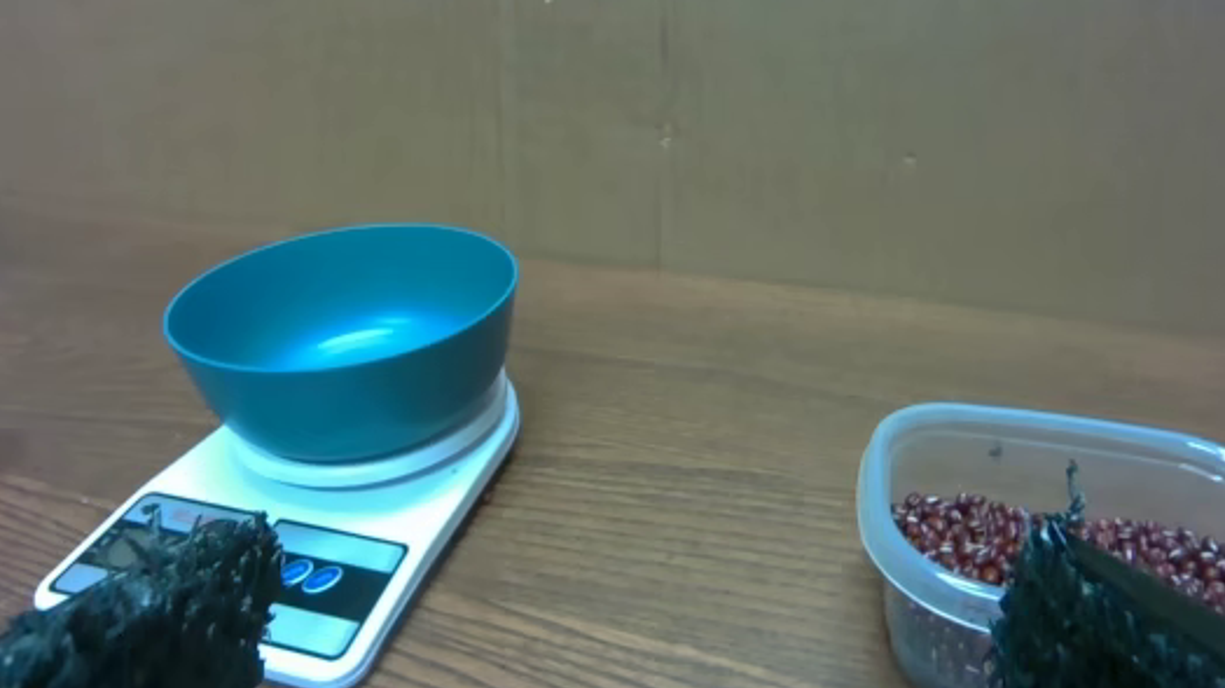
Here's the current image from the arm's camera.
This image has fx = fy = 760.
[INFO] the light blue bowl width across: 5.4 inches
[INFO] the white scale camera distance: 13.5 inches
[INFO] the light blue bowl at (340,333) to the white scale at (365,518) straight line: 5.6 inches
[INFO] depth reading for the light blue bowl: 17.6 inches
